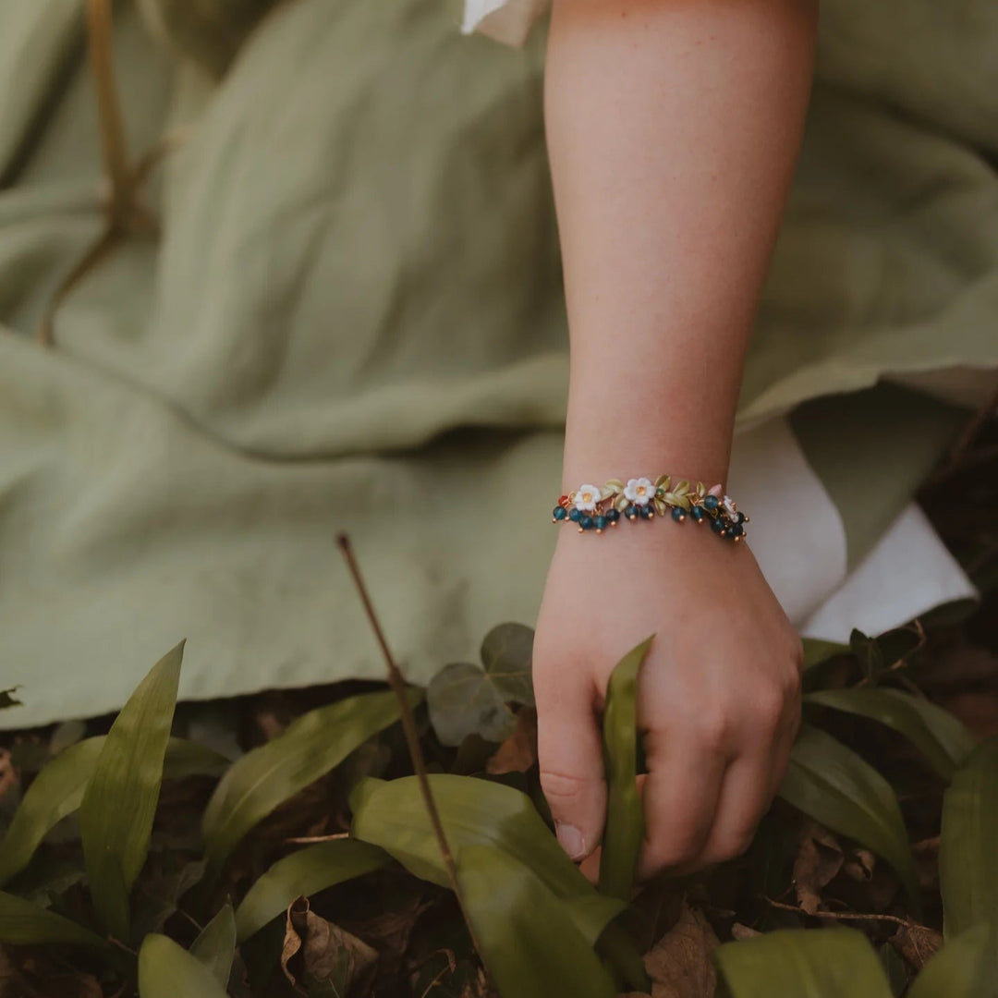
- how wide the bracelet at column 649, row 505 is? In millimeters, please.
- approximately 13 mm
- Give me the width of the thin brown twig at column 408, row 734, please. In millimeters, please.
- approximately 3 mm
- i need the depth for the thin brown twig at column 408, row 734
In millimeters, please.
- approximately 357 mm
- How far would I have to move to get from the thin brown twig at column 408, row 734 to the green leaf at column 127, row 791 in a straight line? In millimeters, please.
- approximately 149 mm
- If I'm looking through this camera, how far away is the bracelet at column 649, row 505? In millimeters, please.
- approximately 466 mm
